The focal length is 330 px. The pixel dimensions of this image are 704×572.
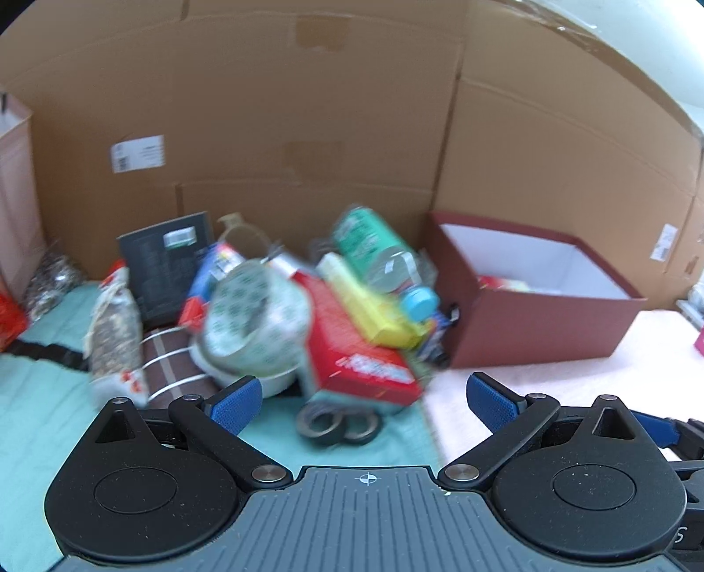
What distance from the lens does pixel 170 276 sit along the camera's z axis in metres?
0.29

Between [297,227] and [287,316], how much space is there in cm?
21.0

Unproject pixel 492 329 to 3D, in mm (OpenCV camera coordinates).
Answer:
(127, 30, 313)

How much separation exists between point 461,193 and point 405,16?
0.827 feet

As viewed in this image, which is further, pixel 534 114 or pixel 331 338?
pixel 534 114

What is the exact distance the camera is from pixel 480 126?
0.37 metres

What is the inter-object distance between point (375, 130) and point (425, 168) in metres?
0.08

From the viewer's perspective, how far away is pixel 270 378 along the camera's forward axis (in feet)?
0.83

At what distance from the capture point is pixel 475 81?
336 millimetres

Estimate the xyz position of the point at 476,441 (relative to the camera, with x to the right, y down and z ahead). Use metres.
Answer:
(0.100, 0.129, 0.267)

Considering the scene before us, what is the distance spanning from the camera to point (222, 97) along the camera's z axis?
0.31 meters

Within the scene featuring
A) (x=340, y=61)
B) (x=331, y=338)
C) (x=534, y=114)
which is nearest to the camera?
(x=331, y=338)

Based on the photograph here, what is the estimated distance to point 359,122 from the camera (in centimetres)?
35.6

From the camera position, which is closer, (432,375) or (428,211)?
(432,375)

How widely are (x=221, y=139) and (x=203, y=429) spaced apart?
1.220 ft

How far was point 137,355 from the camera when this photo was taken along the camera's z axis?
0.800ft

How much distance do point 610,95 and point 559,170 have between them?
0.18 meters

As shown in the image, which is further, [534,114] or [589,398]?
[534,114]

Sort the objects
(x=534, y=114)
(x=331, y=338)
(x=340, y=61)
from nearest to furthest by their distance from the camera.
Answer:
(x=331, y=338)
(x=340, y=61)
(x=534, y=114)

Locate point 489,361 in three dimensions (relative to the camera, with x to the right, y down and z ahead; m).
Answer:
(0.138, 0.069, 0.346)

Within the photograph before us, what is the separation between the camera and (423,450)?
0.842 feet

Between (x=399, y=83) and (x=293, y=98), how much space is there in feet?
0.41

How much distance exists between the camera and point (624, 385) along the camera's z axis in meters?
0.34
